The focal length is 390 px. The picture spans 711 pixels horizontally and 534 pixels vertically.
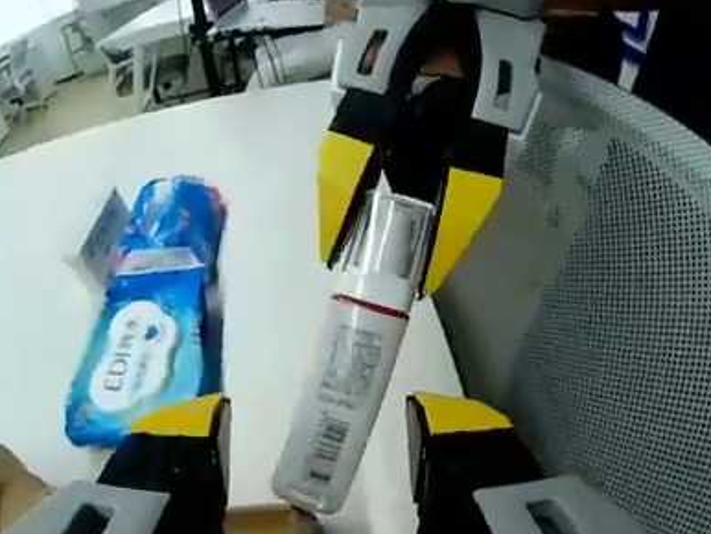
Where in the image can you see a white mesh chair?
[678, 341]

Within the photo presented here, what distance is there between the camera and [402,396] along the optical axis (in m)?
0.289

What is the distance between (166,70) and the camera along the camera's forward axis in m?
2.038

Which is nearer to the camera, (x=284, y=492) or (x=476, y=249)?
(x=284, y=492)

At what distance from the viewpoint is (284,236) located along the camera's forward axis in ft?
1.354

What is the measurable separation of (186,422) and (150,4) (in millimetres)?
4727

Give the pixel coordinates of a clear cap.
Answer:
(393, 236)

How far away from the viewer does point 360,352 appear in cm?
12.6

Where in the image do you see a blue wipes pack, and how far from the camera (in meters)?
(142, 352), 0.275 meters

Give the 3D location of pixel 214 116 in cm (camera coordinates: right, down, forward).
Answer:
(-25.2, -26.8, 63.0)

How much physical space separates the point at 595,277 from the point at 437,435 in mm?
190

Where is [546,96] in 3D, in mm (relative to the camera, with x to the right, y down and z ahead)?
(147, -123, 247)

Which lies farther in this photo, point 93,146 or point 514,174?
point 93,146

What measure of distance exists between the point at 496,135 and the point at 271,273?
285 mm

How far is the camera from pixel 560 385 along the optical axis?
234 mm

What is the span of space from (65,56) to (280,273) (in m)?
5.260

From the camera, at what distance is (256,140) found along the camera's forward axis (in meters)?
0.556

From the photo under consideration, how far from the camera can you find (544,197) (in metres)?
0.258

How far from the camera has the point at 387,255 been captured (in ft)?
0.429

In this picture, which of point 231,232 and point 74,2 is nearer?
point 231,232
